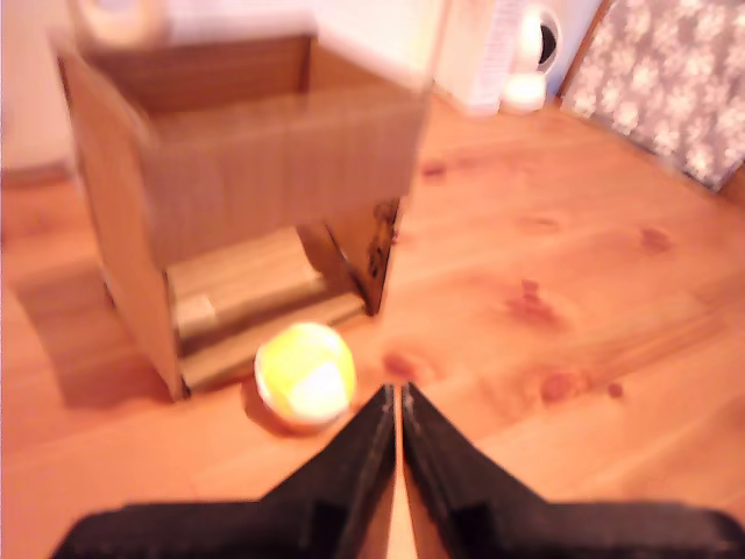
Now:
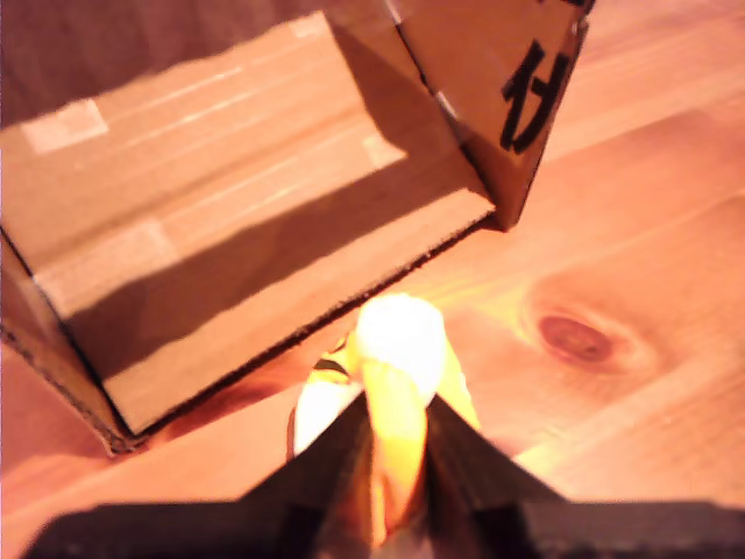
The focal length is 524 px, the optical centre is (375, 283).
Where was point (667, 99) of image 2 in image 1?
[468, 261]
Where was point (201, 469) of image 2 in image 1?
[215, 406]
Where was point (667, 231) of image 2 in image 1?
[453, 322]
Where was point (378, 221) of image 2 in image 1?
[308, 305]
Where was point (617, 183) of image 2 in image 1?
[433, 299]
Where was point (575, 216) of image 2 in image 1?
[409, 312]
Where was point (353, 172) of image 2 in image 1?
[298, 282]
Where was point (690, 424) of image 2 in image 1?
[444, 401]
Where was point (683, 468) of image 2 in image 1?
hidden
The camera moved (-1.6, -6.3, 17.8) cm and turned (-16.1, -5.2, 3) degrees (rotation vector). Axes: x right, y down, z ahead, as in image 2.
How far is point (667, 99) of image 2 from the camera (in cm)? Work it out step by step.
Same point in image 1: (468, 261)
Lens distortion: small
Without the rotation = (468, 261) rotated by (16.1, 5.2, -3) degrees = (519, 99)
Parallax in x = 519 - 667 = -148 px
Pixels from centre = 519 - 375 = 144 px
Depth = (focal length * move right - pixels from centre * move ahead) / parallax = (524 * (-1.6) - 144 * 17.8) / (-148) = (-838.4 - 2563.2) / (-148) = -3401.6 / (-148) = 23.0 cm
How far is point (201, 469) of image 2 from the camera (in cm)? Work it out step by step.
Same point in image 1: (215, 406)
Lens distortion: small
Without the rotation = (215, 406) rotated by (16.1, 5.2, -3) degrees = (272, 262)
Parallax in y = 262 - 469 = -207 px
Pixels from centre = 262 - 283 = -21 px
Depth = (focal length * move down - pixels from centre * move ahead) / parallax = (524 * (-6.3) - (-21) * 17.8) / (-207) = (-3301.2 - (-373.8)) / (-207) = -2927.4 / (-207) = 14.1 cm
